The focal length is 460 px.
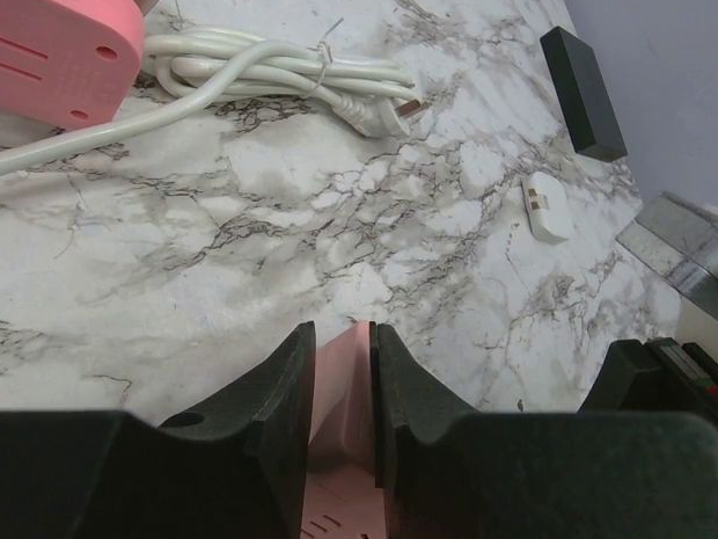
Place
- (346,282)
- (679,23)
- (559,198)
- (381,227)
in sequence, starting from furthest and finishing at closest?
1. (679,23)
2. (559,198)
3. (381,227)
4. (346,282)

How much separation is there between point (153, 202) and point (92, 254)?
0.037 m

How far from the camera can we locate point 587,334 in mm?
434

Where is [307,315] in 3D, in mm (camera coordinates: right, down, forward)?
(-28, 25, 245)

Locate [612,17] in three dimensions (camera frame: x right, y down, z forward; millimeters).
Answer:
(370, -368, 657)

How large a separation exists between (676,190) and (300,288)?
2.068 feet

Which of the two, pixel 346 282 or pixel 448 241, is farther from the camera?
pixel 448 241

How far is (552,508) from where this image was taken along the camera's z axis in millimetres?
30

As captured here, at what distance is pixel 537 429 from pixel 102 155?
220 mm

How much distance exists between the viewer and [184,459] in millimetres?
45

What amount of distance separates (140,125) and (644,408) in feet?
0.725

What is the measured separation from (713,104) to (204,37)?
0.667 meters

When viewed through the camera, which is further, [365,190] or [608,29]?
[608,29]

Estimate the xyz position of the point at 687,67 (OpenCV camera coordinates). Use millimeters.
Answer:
(443, -272, 603)

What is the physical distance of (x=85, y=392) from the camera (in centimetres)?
17.3

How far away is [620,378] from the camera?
6.82 inches

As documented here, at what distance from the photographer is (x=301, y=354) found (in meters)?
0.113

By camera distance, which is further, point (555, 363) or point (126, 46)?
point (555, 363)

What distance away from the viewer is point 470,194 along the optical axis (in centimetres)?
37.5

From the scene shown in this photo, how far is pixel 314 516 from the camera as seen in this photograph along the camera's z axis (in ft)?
0.464

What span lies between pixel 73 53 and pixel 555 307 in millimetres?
392

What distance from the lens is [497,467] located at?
0.032m

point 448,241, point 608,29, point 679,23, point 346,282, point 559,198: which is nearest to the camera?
point 346,282
